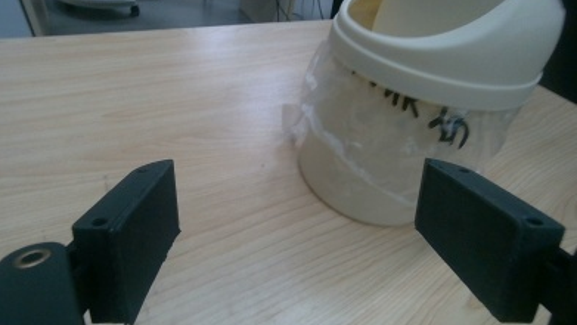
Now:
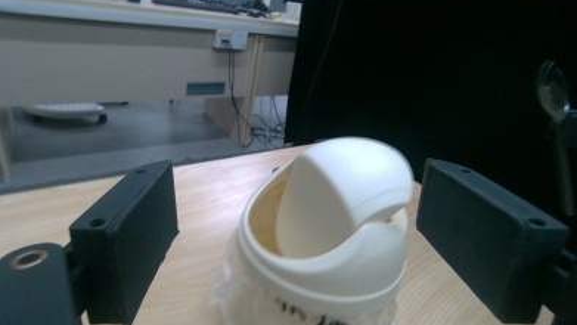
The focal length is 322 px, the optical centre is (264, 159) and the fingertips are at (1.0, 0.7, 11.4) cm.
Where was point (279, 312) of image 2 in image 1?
[387, 108]
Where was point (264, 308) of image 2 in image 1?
[367, 108]
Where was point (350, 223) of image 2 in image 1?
out of view
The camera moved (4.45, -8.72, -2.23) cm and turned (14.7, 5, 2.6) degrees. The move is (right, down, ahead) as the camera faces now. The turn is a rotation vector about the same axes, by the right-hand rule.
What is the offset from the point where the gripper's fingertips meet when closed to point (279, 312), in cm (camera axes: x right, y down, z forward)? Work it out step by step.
Same point in image 1: (387, 108)
Lens distortion: small
With the camera's turn undone = (387, 108) rotated by (-14.7, -5, -2.6) degrees = (354, 187)
Disparity in y = 187 − 312 = -125 px
Pixels from centre = 187 − 159 = 28 px
Depth = (focal length × move down − pixels from centre × move ahead) ÷ disparity = (322 × (-8.72) − 28 × (-2.23)) ÷ (-125) = (-2807.84 − (-62.44)) ÷ (-125) = -2745.4 ÷ (-125) = 22.0 cm
Right of the camera = (x − centre x) × depth ÷ focal length = (279 − 264) × 22.0 ÷ 322 = 1.0 cm
Down from the camera = (y − centre y) × depth ÷ focal length = (312 − 159) × 22.0 ÷ 322 = 10.5 cm
From the fingertips = (right, down, depth) − fingertips = (1.0, 10.5, 22.0) − (1.0, 0.7, 11.4) = (0.0, 9.8, 10.6) cm
Would the fingertips close on that exact spot? no
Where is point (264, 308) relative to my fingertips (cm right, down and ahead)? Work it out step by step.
Same point in image 1: (367, 108)
Lens distortion: small
With the camera's turn undone = (367, 108) rotated by (-14.7, -5, -2.6) degrees = (335, 188)
Disparity in y = 188 − 308 = -120 px
Pixels from centre = 188 − 159 = 29 px
Depth = (focal length × move down − pixels from centre × move ahead) ÷ disparity = (322 × (-8.72) − 29 × (-2.23)) ÷ (-120) = (-2807.84 − (-64.67)) ÷ (-120) = -2743.17 ÷ (-120) = 22.9 cm
Right of the camera = (x − centre x) × depth ÷ focal length = (264 − 264) × 22.9 ÷ 322 = 0.0 cm
Down from the camera = (y − centre y) × depth ÷ focal length = (308 − 159) × 22.9 ÷ 322 = 10.6 cm
From the fingertips = (right, down, depth) − fingertips = (0.0, 10.6, 22.9) − (1.0, 0.7, 11.4) = (-1.0, 9.9, 11.5) cm
Would the fingertips close on that exact spot? no
